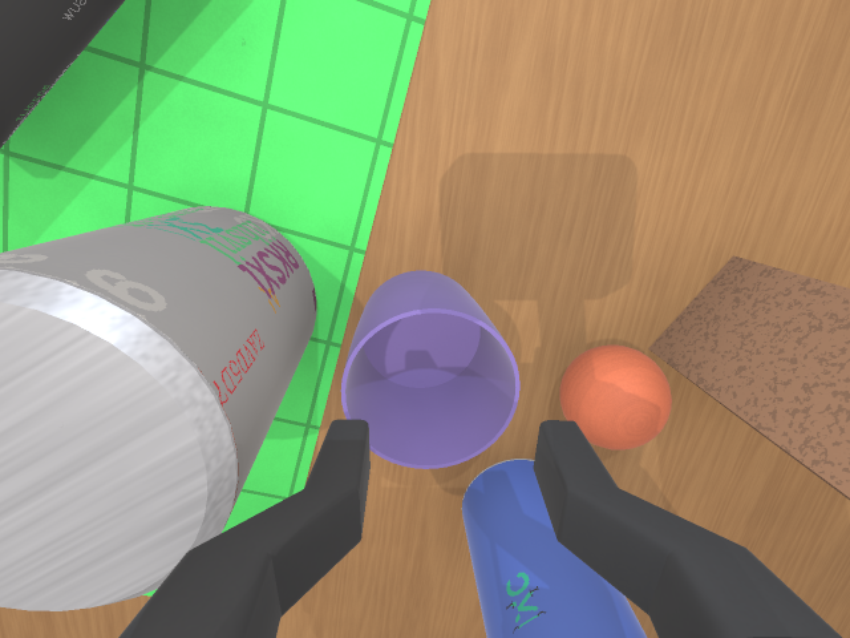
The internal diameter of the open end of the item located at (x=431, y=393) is 53 millimetres.
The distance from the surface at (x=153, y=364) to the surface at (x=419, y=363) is 124 millimetres.
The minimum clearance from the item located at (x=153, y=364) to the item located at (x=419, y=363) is 16 millimetres.
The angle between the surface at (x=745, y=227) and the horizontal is 0°.
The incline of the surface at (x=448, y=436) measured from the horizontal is 89°.
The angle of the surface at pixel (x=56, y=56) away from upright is 2°.
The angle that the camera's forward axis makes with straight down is 20°.
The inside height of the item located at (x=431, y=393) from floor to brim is 51 millimetres.
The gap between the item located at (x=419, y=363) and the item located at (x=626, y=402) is 34 millimetres.
